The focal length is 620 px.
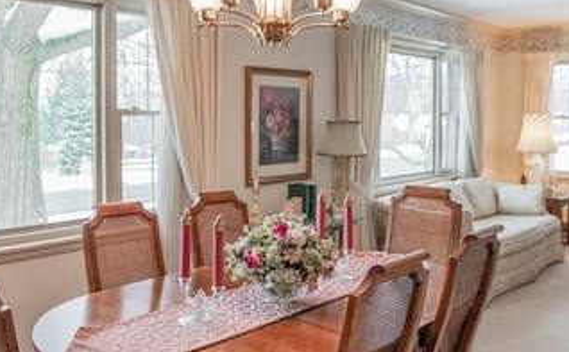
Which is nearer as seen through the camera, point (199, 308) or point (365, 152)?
point (199, 308)

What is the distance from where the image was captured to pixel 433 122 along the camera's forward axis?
22.3ft

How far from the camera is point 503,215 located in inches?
253

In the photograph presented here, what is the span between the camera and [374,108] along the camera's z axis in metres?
5.54

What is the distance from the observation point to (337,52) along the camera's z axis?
17.1 feet

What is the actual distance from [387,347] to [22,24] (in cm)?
246

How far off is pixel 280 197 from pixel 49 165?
1922 mm

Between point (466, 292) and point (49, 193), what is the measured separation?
7.21 feet

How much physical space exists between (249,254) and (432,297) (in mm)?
789

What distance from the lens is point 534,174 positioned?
292 inches

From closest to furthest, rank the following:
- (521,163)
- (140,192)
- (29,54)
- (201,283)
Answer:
(201,283) < (29,54) < (140,192) < (521,163)

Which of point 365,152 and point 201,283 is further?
point 365,152

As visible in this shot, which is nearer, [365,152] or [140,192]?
[140,192]

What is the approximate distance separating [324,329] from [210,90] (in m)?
2.07

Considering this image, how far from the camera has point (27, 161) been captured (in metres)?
3.21

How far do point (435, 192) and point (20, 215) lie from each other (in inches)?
86.8

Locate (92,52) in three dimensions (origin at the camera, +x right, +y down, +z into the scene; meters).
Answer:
(-1.11, -0.71, 3.43)

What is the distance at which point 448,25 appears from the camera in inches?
261

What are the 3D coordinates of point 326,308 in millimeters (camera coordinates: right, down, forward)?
(143, 475, 2334)

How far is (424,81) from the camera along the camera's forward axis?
21.9 feet

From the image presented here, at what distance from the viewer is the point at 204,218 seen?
3.12 metres

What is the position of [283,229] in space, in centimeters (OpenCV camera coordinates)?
(-1, 18, 217)

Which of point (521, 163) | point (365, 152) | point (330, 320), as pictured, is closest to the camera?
point (330, 320)
